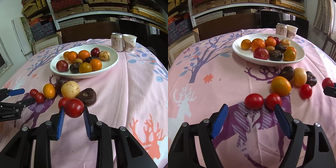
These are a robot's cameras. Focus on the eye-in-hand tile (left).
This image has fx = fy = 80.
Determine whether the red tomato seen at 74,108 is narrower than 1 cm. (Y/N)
N
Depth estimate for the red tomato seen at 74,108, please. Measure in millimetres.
106 mm
